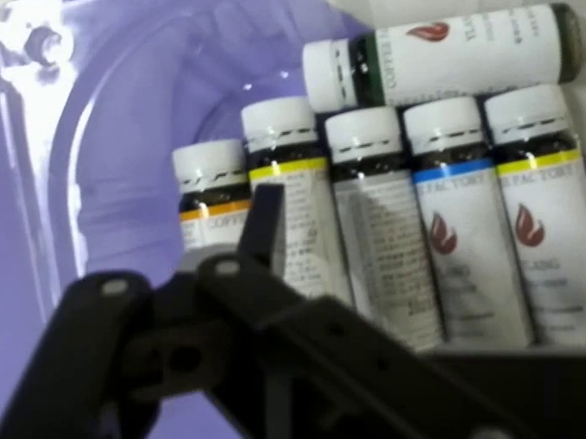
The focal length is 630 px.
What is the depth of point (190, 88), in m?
0.214
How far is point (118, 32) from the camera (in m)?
0.218
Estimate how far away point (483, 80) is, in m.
0.181
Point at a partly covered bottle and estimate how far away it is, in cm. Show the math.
Pixel: (499, 51)
Opposite edges: (305, 81), (580, 38)
Apparent span = sqrt((580 - 305)^2 + (81 - 38)^2) = 278 px
Actual span ≈ 8.0 cm
Depth = focal length * actual span / apparent span = 630 * 8.0 / 278 = 18.1 cm
